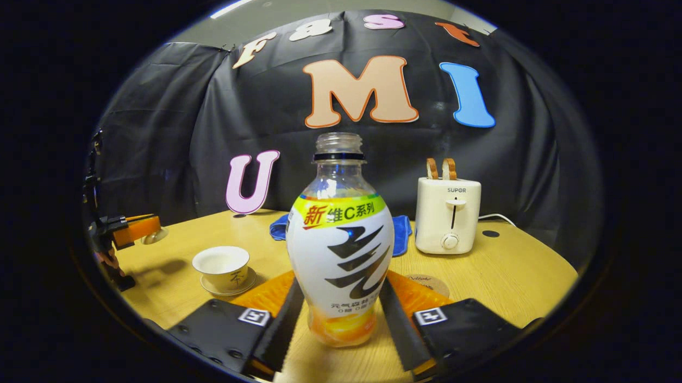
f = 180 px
Query: Tell me the distance between the camera and the toaster seen at [447, 214].
Result: 0.268 m
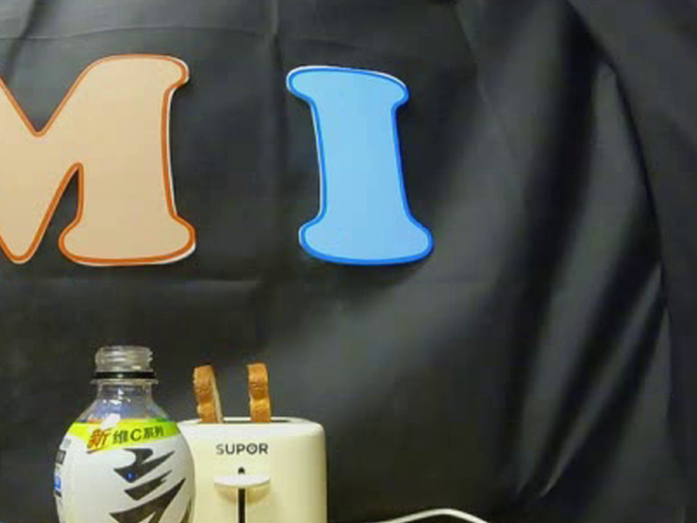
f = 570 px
Query: Tell me the distance between the camera and the white toaster seen at [256, 515].
Result: 0.326 m
